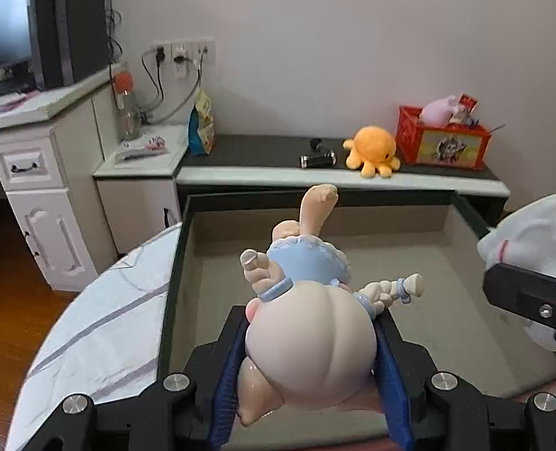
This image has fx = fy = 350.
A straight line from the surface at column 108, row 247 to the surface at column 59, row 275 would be 237 mm long.
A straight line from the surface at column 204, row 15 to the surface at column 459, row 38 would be 989 mm long.
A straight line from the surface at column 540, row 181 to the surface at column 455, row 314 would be 1732 mm long.
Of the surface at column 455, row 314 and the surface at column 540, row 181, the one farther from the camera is the surface at column 540, row 181.
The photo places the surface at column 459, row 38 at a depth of 1110 mm.
